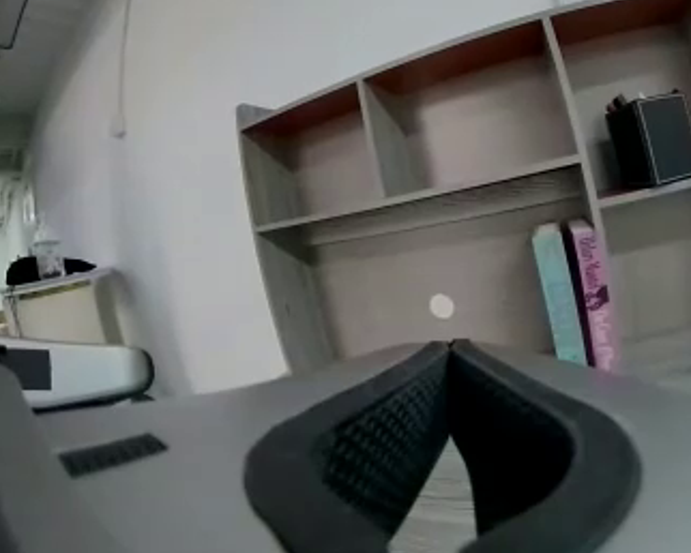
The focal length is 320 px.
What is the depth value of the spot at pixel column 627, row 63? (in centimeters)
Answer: 30.9 cm.
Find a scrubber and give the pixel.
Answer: No scrubber in view.
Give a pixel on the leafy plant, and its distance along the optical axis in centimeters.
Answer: Not in frame.
